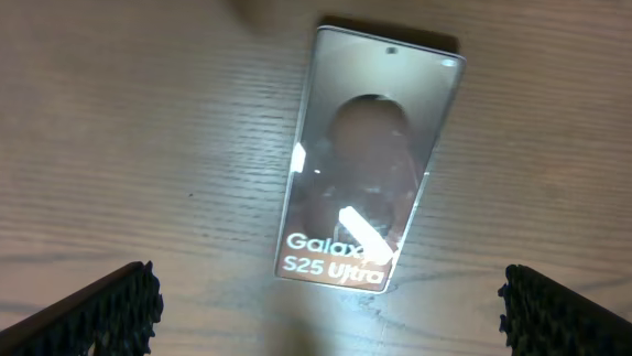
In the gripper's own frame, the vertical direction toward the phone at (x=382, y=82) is up.
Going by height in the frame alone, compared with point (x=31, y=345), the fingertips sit higher.
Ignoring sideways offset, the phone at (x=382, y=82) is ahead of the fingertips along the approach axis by 4.6 in.
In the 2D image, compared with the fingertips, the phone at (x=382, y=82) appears higher.
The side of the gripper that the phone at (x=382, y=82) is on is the right.
